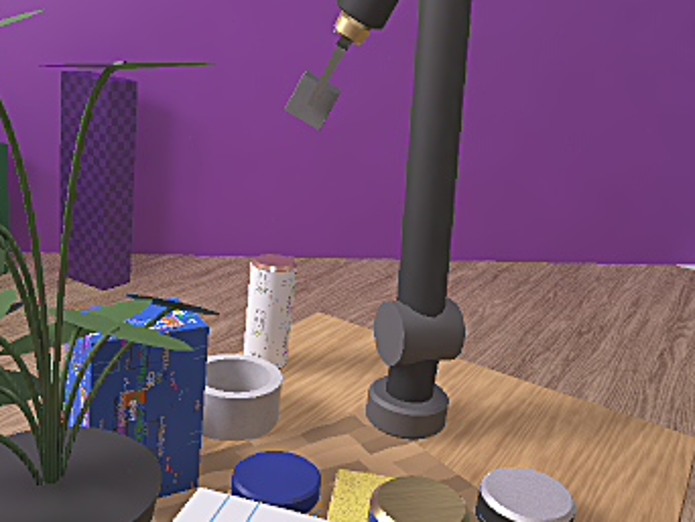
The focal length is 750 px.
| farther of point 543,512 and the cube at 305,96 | the cube at 305,96 |
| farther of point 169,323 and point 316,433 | point 316,433 |
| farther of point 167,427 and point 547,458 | point 547,458 |
